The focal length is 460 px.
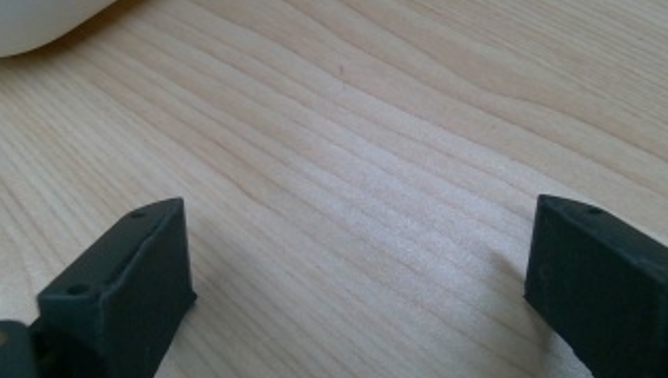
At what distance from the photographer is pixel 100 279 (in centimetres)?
6.1

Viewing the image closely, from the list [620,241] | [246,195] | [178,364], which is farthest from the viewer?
[246,195]

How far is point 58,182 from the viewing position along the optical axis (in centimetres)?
11.8

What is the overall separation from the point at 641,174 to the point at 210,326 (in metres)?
0.118

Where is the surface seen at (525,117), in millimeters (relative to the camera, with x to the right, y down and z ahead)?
(55, -21, 134)

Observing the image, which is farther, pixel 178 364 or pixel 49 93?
pixel 49 93

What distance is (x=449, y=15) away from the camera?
0.155 metres

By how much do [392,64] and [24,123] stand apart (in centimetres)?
10.9

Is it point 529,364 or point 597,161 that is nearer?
point 529,364

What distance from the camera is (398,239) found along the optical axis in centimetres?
11.3

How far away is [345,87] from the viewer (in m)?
0.138

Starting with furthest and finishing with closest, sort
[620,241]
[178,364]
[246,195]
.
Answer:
1. [246,195]
2. [178,364]
3. [620,241]

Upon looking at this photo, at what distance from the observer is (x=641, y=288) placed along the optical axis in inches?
2.56

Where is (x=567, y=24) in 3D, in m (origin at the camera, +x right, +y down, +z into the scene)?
(0.078, -0.055, 0.154)

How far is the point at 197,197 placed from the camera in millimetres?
118

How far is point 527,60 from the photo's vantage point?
145mm

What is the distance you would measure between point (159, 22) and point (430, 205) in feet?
0.347

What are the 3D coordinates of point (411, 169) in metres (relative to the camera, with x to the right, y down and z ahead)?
(0.021, -0.005, 0.124)

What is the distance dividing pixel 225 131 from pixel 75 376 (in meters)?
0.080

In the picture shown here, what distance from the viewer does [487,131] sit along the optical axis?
0.429 feet

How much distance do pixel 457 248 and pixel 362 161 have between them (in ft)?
0.110

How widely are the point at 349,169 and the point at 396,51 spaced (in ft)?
0.154
